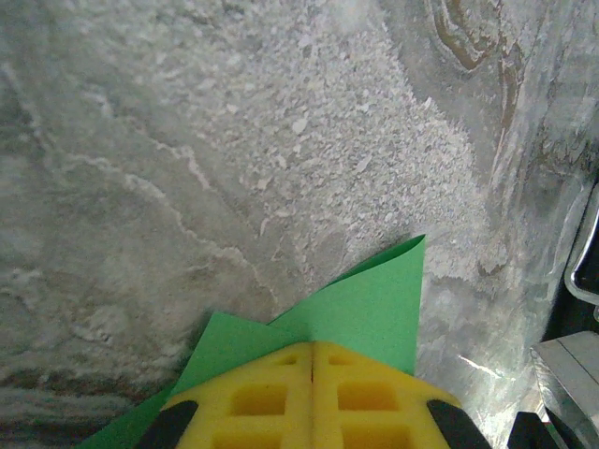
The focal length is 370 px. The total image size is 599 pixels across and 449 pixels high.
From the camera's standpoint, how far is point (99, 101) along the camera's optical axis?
1.89 inches

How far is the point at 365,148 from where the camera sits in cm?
8.8

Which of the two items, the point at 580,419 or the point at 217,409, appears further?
the point at 580,419

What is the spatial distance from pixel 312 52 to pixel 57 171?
4.8cm

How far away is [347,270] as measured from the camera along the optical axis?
9.6cm

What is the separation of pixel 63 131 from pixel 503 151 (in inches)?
5.93

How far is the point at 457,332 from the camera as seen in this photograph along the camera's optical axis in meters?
0.167

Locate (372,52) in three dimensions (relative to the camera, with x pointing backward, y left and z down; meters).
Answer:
(-0.081, -0.015, -0.038)

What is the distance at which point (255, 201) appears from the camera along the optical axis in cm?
7.0

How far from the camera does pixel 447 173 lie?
0.119m

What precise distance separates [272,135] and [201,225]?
2.1 cm

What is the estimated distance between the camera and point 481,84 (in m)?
0.119

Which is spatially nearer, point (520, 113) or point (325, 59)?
point (325, 59)

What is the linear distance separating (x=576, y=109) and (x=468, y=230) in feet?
0.409

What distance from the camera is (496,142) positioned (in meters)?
0.140

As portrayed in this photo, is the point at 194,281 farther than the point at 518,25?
No

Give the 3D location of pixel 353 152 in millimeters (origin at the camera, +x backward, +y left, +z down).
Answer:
(-85, -11, -17)
